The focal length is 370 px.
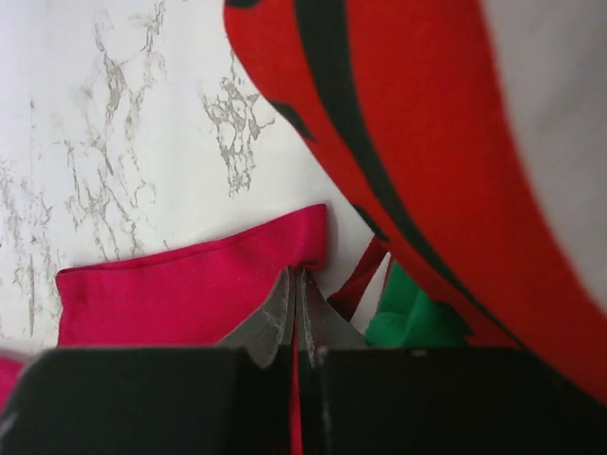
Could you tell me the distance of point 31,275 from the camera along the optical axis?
0.231m

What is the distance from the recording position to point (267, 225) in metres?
0.159

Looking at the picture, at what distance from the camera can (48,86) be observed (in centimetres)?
21.6

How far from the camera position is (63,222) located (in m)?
0.216

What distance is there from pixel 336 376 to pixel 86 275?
0.690 feet

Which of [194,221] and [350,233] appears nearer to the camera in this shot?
[350,233]

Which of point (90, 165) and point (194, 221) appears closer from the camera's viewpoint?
point (194, 221)

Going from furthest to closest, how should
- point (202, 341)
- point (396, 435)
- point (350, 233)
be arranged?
point (202, 341) → point (350, 233) → point (396, 435)

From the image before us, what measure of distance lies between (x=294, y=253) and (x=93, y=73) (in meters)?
0.154

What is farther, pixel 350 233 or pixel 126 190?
pixel 126 190

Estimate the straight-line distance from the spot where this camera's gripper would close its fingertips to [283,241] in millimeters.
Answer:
18

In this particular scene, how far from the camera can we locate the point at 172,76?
17.8 centimetres

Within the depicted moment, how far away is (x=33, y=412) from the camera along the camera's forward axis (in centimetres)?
3.0

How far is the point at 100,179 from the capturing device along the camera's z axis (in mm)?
202

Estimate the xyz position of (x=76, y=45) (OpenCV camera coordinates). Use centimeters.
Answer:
(-12.6, -10.2, 20.5)

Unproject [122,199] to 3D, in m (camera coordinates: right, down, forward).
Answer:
(-0.095, -0.015, 0.195)

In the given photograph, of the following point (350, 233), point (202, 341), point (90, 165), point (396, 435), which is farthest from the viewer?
point (90, 165)

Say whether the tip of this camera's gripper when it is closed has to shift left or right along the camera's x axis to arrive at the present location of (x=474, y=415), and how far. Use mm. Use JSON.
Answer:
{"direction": "right", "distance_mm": 16}

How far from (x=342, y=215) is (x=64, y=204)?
169 mm

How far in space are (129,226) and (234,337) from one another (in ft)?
0.447

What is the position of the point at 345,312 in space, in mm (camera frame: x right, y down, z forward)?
(17, 33, 144)

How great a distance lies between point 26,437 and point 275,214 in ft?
0.431

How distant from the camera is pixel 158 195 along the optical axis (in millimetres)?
185

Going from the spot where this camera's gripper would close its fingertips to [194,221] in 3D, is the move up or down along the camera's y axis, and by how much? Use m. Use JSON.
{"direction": "up", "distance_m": 0.024}

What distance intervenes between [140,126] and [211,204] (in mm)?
59

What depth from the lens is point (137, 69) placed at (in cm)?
18.7

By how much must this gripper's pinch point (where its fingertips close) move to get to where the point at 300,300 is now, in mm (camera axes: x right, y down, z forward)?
(1, 1, -37)
